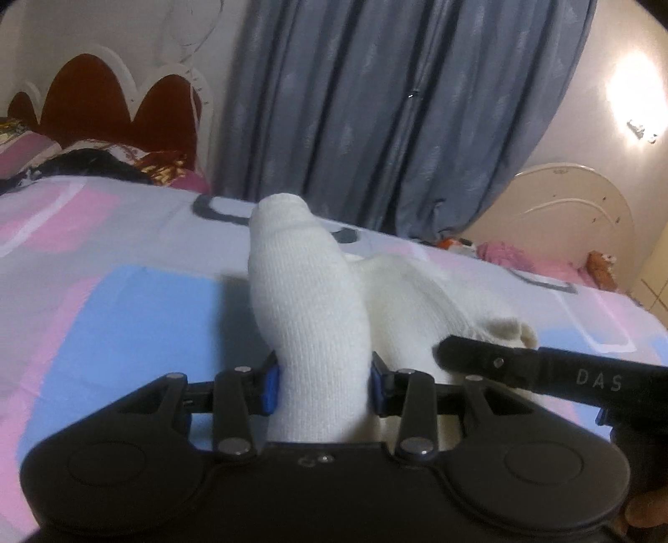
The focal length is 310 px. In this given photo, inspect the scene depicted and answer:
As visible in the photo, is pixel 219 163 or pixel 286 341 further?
pixel 219 163

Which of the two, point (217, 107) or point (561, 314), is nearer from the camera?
point (561, 314)

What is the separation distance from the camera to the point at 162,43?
34.71 inches

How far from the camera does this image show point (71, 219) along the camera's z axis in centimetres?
29.7

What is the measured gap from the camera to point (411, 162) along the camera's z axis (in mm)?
1183

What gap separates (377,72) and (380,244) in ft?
3.094

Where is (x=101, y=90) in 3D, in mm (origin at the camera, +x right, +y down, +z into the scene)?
(-1007, -863, 907)

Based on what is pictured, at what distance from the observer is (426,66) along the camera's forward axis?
97.2cm

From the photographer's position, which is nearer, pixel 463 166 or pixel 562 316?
pixel 562 316

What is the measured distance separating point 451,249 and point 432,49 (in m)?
0.876

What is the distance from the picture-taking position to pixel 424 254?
477mm

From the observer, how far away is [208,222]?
1.264ft

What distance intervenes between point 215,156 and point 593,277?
2.299 metres

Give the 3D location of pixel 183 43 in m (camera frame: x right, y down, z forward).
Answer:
(-0.600, -1.004, 0.908)

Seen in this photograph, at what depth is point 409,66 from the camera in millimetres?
992

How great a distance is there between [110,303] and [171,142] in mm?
1157

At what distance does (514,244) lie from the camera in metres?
1.469
